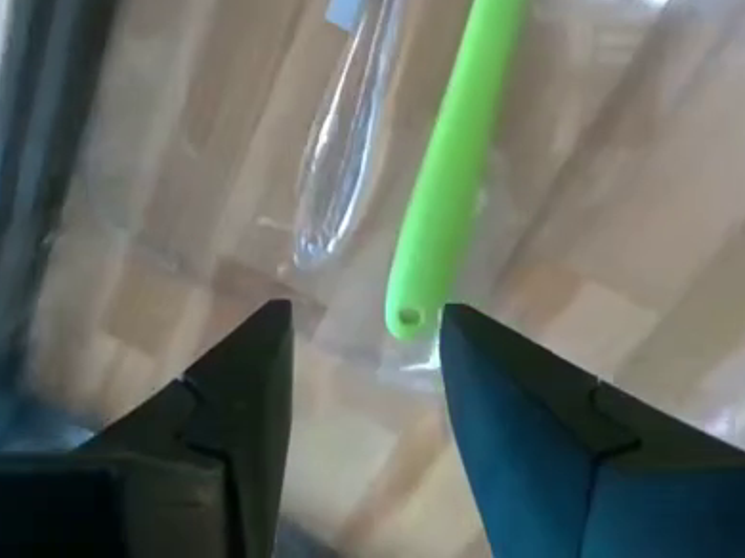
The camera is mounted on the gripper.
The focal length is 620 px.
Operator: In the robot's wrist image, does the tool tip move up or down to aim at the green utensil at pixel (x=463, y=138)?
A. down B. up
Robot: B
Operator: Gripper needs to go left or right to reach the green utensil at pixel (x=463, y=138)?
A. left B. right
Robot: B
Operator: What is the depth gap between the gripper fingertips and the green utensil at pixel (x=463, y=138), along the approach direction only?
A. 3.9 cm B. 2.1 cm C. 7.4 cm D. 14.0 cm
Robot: C
